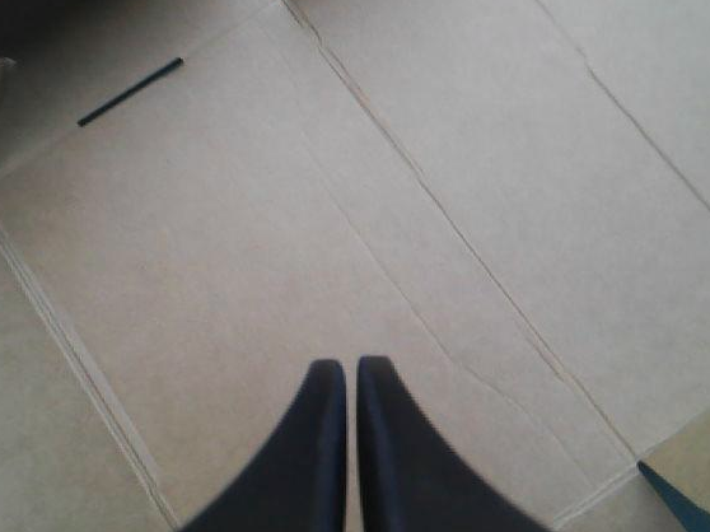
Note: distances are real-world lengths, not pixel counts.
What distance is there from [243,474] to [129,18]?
0.298m

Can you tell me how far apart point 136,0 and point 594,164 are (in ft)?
0.791

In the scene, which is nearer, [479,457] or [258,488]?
[258,488]

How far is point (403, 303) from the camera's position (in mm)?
291

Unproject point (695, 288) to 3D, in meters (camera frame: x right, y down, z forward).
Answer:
(0.152, 0.010, 0.287)

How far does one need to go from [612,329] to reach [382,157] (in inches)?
5.14

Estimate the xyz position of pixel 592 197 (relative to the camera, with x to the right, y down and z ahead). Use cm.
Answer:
(11.0, -3.2, 29.4)

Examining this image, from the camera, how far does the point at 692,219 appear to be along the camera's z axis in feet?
0.956

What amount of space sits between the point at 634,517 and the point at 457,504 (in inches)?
9.54

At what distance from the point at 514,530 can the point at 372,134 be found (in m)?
0.253

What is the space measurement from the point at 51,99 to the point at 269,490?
0.974ft

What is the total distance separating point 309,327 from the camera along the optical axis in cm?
29.1

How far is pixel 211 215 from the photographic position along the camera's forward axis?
30.1 centimetres

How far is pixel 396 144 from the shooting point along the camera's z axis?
0.301 metres

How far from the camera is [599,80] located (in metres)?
0.302

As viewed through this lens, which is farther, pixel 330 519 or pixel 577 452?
pixel 577 452

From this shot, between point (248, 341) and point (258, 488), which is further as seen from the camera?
point (248, 341)

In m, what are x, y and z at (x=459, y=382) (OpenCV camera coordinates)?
(0.047, 0.052, 0.285)

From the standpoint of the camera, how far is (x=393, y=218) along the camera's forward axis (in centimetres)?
29.6

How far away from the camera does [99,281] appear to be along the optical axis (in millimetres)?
298

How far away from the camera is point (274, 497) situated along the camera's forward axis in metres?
0.074
